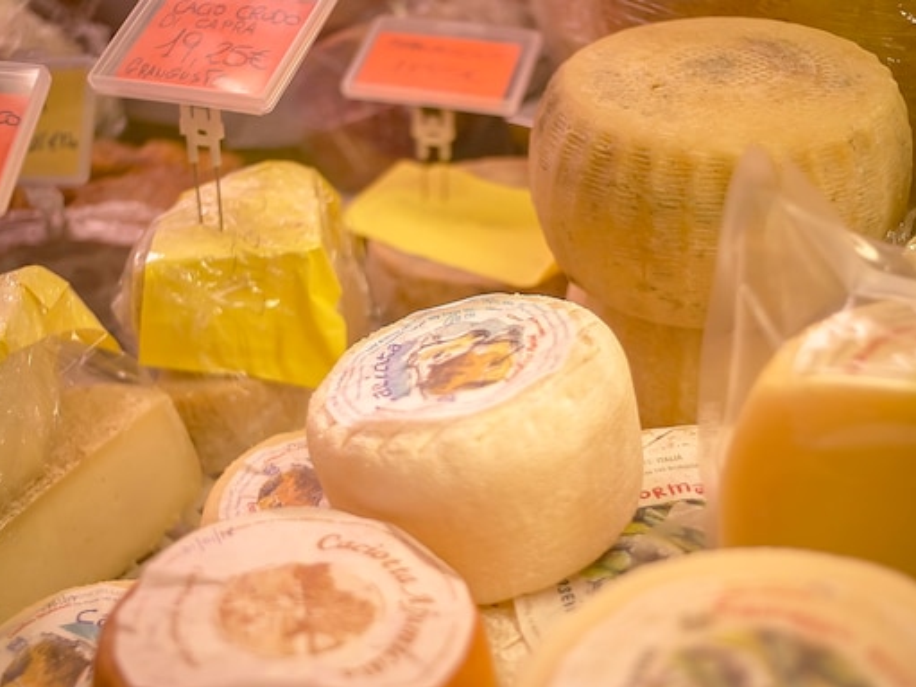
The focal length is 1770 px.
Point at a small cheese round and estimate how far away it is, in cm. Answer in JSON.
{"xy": [691, 140], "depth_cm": 75.9}
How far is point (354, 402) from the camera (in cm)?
68.7
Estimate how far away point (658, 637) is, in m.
0.557
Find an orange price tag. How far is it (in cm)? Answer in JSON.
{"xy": [440, 65], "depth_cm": 95.3}
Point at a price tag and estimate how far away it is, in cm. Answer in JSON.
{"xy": [443, 65], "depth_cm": 95.3}
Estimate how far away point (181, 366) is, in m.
0.866
